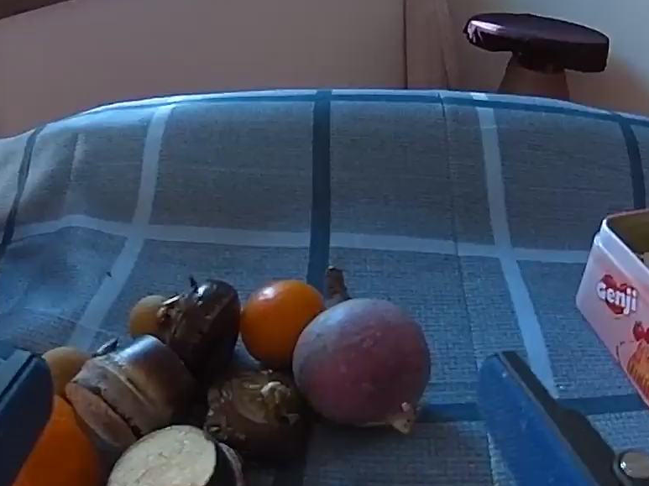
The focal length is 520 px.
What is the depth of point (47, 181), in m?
0.324
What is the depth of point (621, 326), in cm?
18.5
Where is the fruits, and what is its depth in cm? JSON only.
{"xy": [280, 321], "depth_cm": 20.0}
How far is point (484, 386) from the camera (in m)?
0.106
